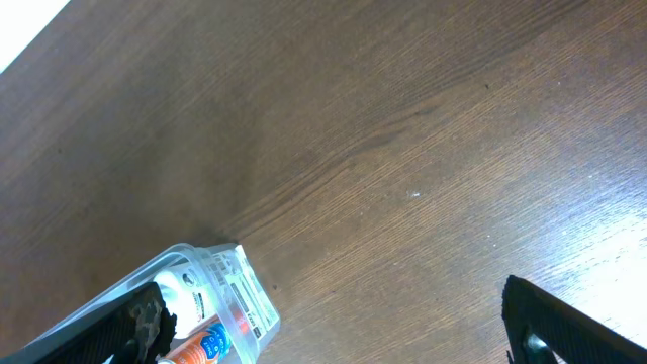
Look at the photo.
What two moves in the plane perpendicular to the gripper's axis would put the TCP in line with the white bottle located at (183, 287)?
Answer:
Left by 12.2 centimeters; down by 13.5 centimeters.
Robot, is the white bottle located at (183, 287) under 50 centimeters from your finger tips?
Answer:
Yes.
